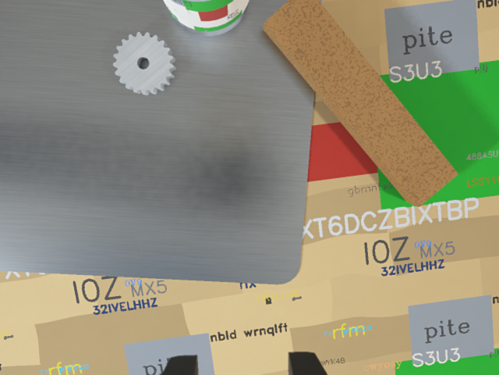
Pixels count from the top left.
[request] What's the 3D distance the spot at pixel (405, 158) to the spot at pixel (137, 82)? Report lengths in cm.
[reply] roughly 17 cm
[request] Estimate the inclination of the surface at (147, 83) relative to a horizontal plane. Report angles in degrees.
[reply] roughly 0°
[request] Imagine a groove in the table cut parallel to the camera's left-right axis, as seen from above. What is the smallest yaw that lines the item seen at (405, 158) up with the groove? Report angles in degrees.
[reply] roughly 49°
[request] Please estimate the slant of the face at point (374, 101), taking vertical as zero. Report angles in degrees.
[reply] roughly 90°
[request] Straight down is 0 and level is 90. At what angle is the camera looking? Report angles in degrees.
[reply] roughly 8°
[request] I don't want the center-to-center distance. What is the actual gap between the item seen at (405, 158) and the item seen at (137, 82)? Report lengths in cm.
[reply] roughly 6 cm
